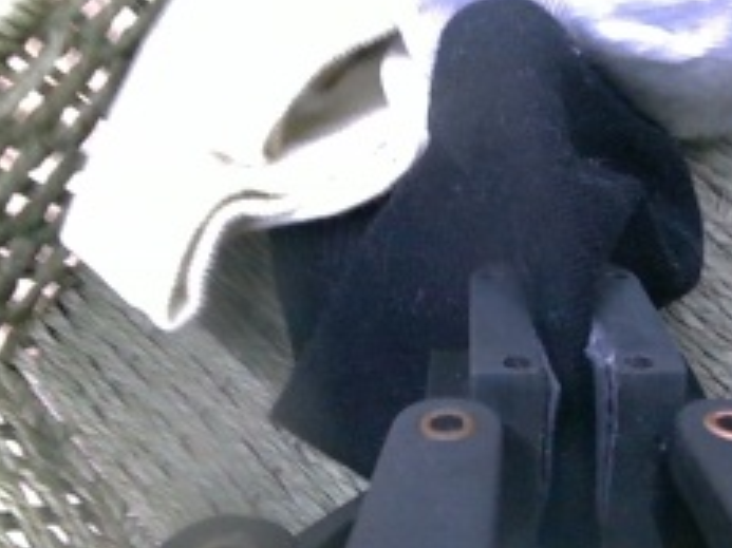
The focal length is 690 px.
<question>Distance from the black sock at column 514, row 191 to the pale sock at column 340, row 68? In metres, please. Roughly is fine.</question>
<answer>0.05 metres</answer>
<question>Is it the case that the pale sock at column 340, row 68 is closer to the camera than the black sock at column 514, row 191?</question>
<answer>No</answer>
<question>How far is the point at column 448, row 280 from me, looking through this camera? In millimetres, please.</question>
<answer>110 millimetres</answer>
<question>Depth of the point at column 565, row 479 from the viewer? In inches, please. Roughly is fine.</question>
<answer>3 inches</answer>
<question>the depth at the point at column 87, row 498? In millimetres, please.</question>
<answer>197 millimetres</answer>
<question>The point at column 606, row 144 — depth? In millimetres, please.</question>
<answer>109 millimetres</answer>
